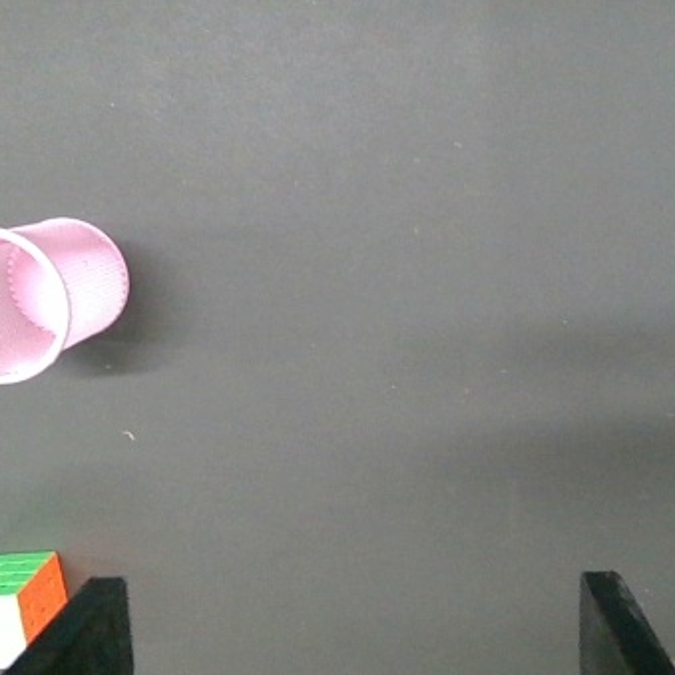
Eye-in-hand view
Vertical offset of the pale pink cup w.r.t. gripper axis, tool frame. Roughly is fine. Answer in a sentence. You need 5 cm up.
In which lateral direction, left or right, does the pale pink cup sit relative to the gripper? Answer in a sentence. Pretty sure it's left.
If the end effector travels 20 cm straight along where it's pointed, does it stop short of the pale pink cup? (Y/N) Y
